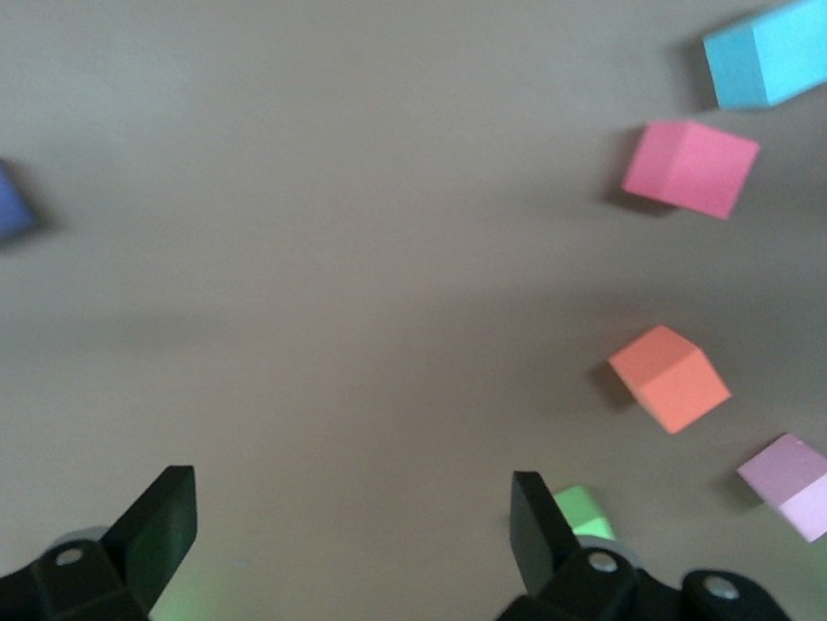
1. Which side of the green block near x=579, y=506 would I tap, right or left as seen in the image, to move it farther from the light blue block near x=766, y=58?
Right.
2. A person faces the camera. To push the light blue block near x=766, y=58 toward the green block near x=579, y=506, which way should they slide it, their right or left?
Right.
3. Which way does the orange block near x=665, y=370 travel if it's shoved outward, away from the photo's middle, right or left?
Right.
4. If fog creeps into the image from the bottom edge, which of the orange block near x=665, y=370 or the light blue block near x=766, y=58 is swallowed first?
The orange block.
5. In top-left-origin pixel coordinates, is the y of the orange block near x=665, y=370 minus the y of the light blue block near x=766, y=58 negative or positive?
Positive.
